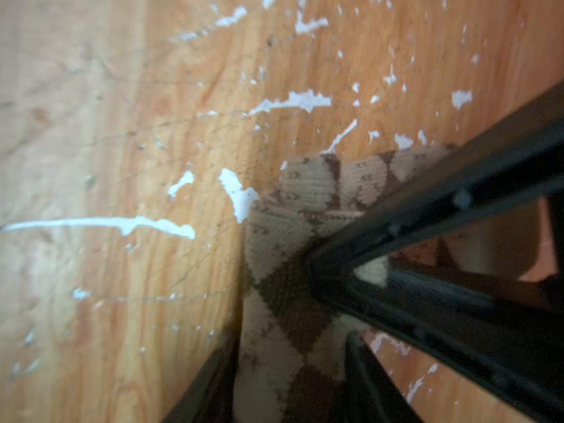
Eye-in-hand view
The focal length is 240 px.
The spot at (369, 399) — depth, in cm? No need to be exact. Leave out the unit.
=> 6
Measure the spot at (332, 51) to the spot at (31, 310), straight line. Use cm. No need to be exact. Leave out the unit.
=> 14
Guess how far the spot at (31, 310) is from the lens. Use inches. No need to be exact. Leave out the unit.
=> 3
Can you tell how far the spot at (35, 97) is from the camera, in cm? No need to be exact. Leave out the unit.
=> 7
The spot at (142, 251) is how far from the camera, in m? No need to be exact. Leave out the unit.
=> 0.08
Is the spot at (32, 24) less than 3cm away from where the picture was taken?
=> no
